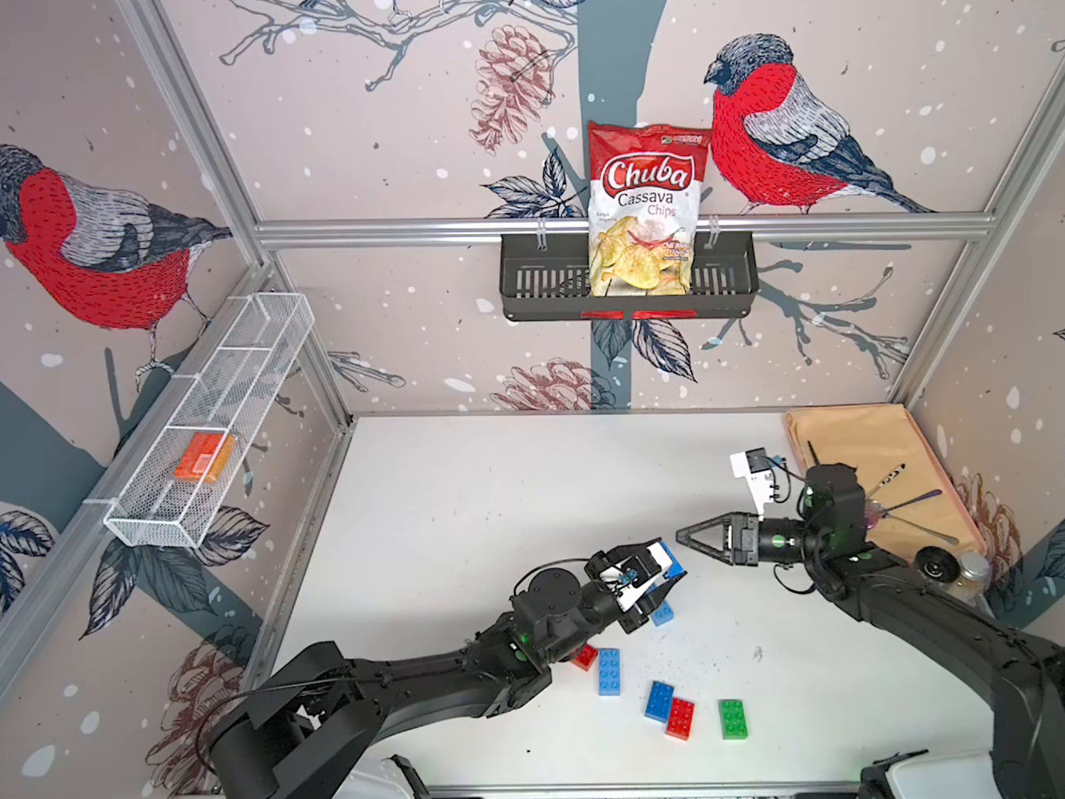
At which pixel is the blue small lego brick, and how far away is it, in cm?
(660, 696), 84.1 cm
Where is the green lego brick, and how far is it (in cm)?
(733, 725), 81.5 cm
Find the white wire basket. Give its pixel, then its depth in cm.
(167, 483), 71.9 cm
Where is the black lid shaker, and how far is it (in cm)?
(935, 562), 86.8 cm
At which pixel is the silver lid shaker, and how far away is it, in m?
(975, 567), 0.868 m
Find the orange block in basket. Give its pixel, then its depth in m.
(203, 459), 0.722 m
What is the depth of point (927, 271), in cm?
106.8
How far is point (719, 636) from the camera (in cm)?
91.9
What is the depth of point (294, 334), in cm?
93.6
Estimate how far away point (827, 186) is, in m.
0.938
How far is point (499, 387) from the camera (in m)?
1.239
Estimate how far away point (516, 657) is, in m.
0.643
